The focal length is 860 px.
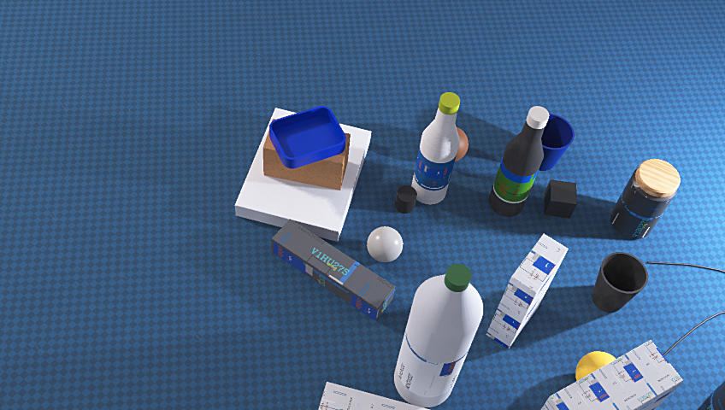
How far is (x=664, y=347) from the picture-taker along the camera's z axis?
4.359 ft

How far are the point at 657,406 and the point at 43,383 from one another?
0.84 metres

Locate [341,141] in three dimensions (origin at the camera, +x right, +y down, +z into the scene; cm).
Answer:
(-3.3, -10.1, 137.1)

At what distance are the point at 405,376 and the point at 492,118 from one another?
568mm

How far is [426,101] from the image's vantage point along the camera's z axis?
1576mm

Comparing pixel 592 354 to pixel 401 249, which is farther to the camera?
pixel 401 249

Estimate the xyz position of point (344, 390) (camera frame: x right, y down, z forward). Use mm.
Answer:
(-26, 266, 1234)

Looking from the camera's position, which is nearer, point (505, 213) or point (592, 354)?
point (592, 354)

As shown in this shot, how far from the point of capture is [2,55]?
1562 millimetres

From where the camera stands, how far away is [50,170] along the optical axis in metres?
1.43

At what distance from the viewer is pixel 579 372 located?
1248 millimetres

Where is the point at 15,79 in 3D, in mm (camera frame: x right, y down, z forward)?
(-617, -224, 1534)

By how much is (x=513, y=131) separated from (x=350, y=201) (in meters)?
0.34

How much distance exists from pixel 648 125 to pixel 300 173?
660mm

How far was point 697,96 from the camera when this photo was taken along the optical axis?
1634 mm

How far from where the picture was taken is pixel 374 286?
1.30 meters

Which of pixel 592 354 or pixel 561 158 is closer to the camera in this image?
pixel 592 354

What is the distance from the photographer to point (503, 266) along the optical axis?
139.0cm

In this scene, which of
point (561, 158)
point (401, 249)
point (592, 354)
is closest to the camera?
point (592, 354)

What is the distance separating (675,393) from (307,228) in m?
0.61

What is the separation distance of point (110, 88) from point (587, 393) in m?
0.98

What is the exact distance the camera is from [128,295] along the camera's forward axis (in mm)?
1310

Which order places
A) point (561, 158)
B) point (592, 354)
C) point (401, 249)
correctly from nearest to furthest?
point (592, 354) → point (401, 249) → point (561, 158)
